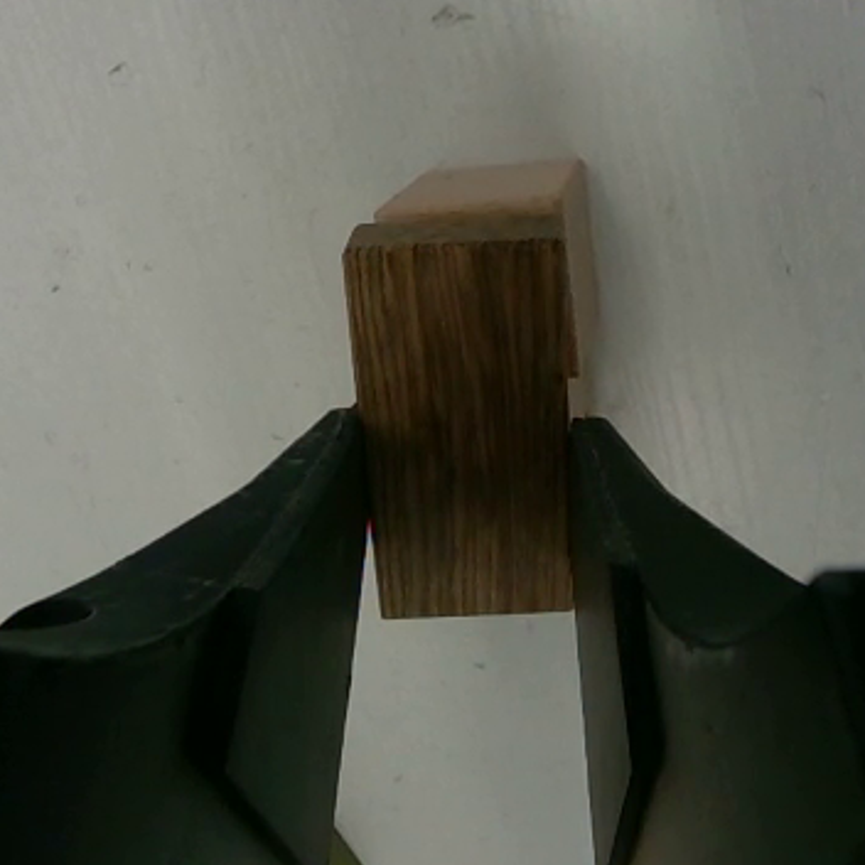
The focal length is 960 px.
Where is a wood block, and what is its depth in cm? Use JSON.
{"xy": [468, 278], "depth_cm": 12.6}
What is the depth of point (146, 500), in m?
0.211
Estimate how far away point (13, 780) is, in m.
0.048
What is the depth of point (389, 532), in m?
0.138
